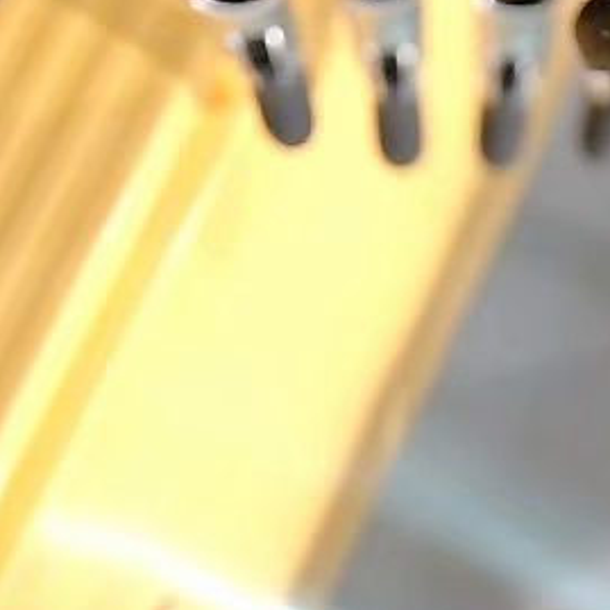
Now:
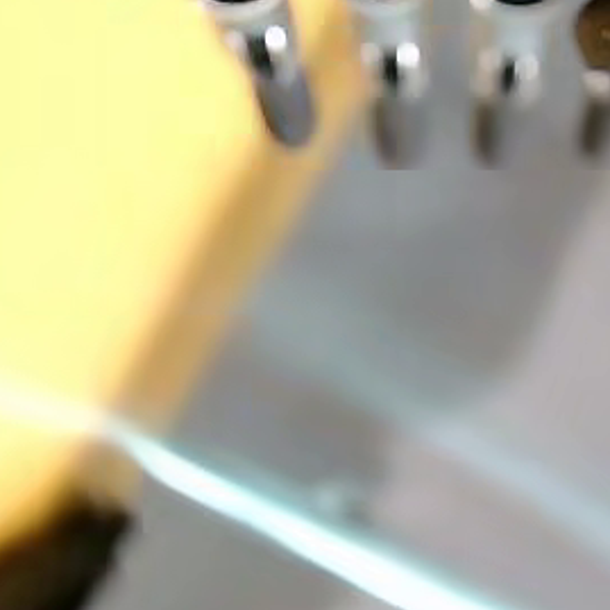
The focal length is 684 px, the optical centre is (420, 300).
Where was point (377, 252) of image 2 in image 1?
[498, 415]
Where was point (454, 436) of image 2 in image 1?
[593, 598]
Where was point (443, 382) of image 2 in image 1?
[575, 541]
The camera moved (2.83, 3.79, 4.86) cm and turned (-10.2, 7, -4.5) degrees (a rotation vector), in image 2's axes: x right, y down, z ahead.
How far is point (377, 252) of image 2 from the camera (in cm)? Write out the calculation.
Match in image 1: (498, 415)
Lens distortion: small
Without the rotation = (498, 415) rotated by (10.2, -7, 4.5) degrees = (409, 294)
Disparity in y = 294 - 252 = 42 px
Pixels from centre = 294 - 300 = -6 px
Depth = (focal length · move down - pixels from centre · move ahead) / disparity = (684 · 3.79 - (-6) · 4.86) / 42 = (2592.36 - (-29.16)) / 42 = 2621.52 / 42 = 62.4 cm
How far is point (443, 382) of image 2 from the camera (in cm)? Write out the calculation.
Match in image 1: (575, 541)
Lens distortion: small
Without the rotation = (575, 541) rotated by (10.2, -7, 4.5) degrees = (471, 415)
Disparity in y = 415 - 382 = 33 px
Pixels from centre = 415 - 300 = 115 px
Depth = (focal length · move down - pixels from centre · move ahead) / disparity = (684 · 3.79 - 115 · 4.86) / 33 = (2592.36 - 558.9) / 33 = 2033.46 / 33 = 61.6 cm
